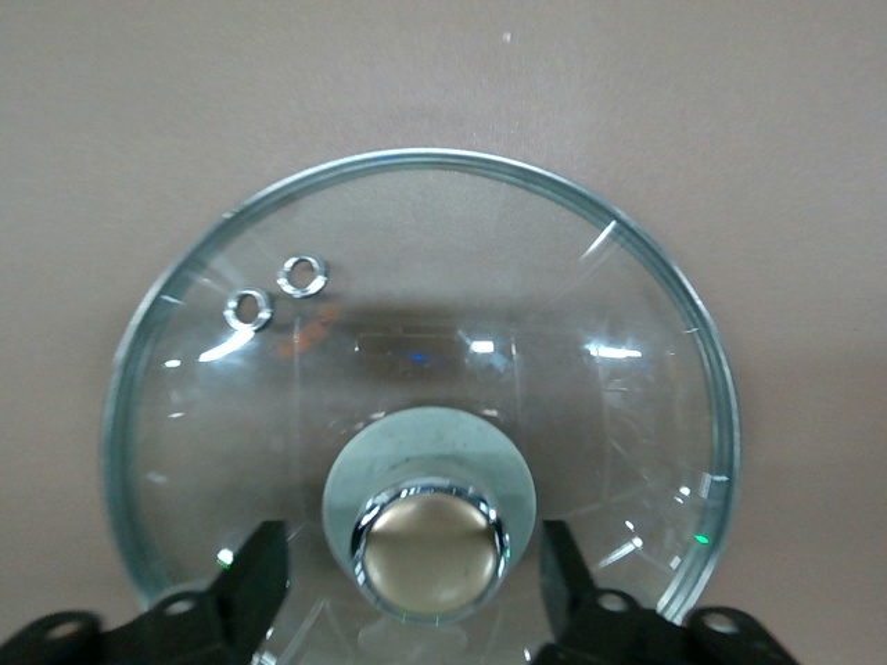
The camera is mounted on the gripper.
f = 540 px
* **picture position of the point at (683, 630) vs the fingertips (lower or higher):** Lower
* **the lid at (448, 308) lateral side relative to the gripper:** Right
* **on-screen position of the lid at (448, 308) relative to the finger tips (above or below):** Above
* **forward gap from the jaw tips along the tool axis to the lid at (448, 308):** 40 mm
